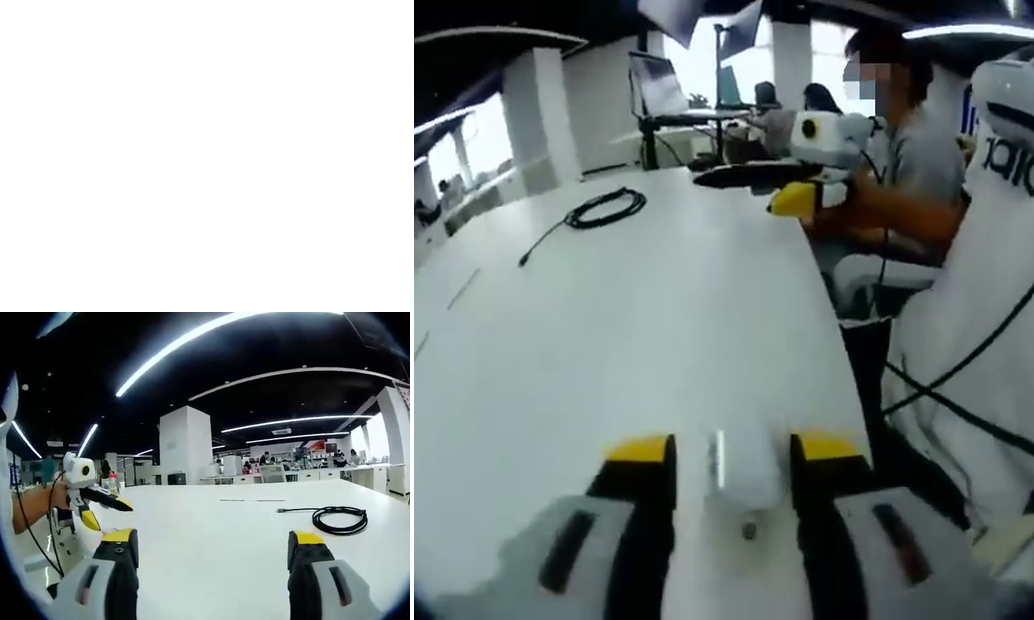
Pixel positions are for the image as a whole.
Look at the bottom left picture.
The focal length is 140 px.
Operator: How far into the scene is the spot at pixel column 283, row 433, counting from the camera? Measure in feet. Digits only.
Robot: 15.4
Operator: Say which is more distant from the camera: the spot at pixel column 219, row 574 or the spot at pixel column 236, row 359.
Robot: spot at pixel column 236, row 359
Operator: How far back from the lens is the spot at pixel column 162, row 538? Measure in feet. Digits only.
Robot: 0.9
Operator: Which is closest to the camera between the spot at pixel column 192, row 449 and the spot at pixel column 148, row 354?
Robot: spot at pixel column 148, row 354
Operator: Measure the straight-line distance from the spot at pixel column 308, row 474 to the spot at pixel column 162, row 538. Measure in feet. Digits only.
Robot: 8.0
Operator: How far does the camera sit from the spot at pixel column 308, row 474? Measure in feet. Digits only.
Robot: 6.3
